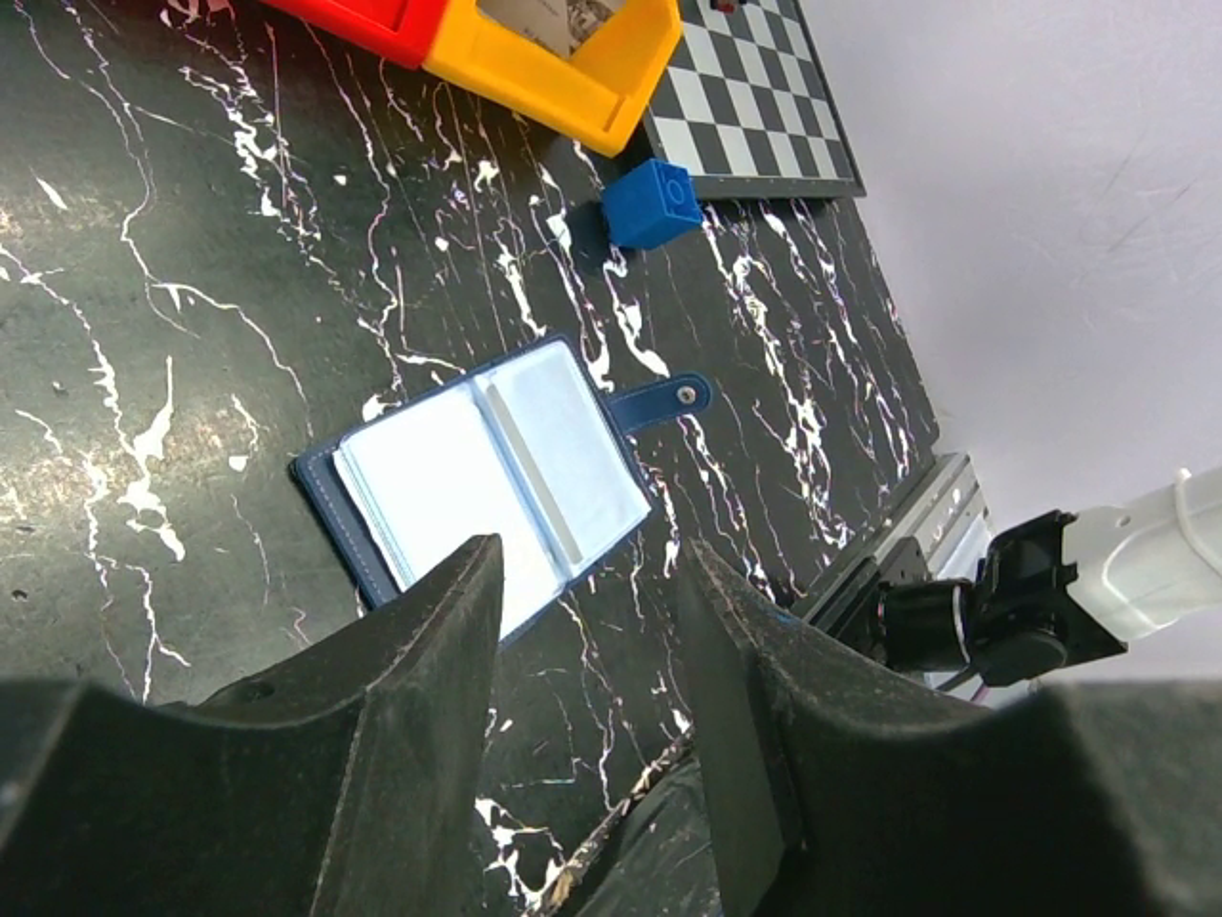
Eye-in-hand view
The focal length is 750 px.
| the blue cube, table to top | 4.3 cm |
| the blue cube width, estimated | 5.0 cm |
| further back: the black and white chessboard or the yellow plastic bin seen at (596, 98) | the black and white chessboard |
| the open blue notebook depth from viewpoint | 31.9 cm |
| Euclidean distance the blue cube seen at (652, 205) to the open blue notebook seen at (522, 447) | 15.7 cm |
